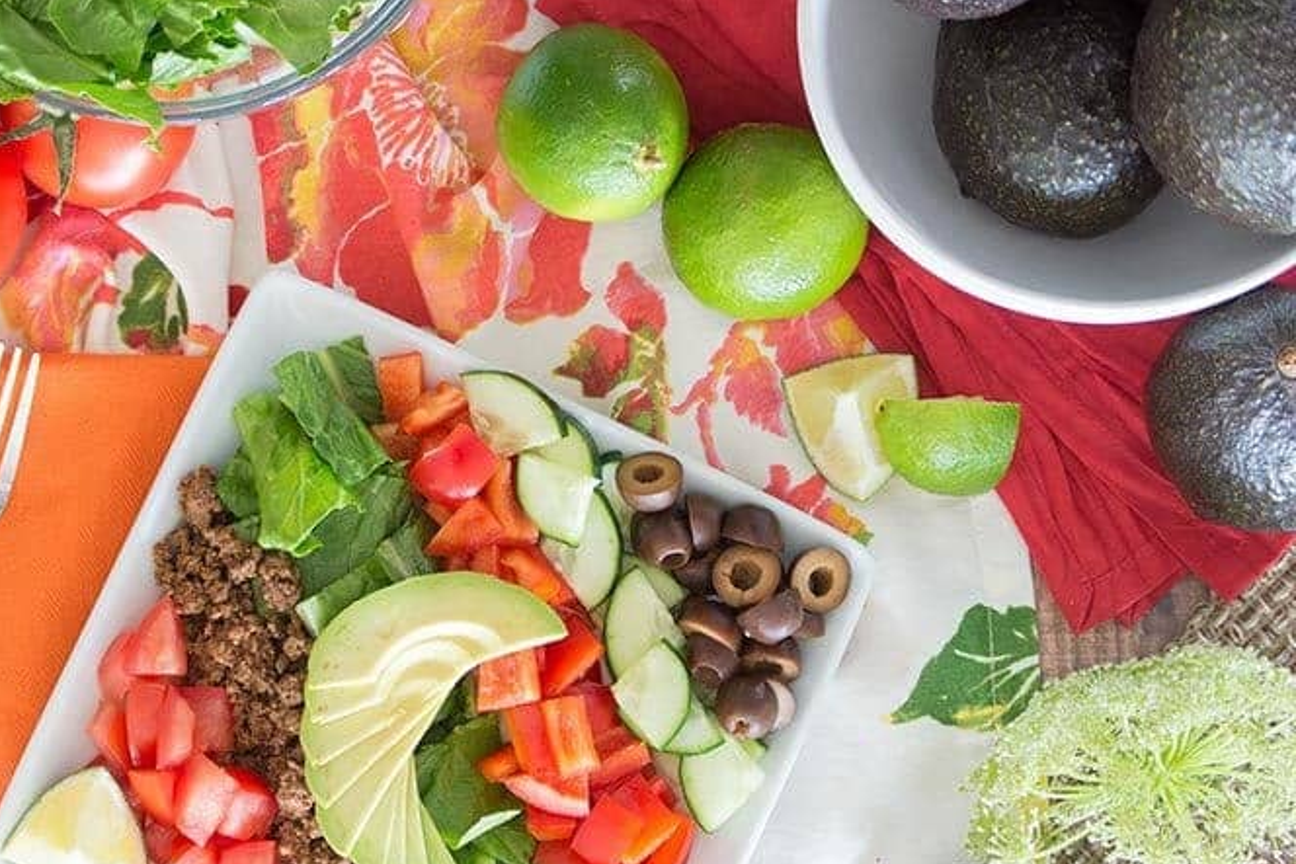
**What distance separates the cucumber slice @ <637, 623> from the camera? A rough figure will do.**
80 cm

**Work out how far the dark avocado @ <1047, 110> is from the camera's viewpoint. A rough figure will do.**
68 cm

**The lime wedge @ <850, 418> is how far from the camera? A rough figure will do.**
82 cm

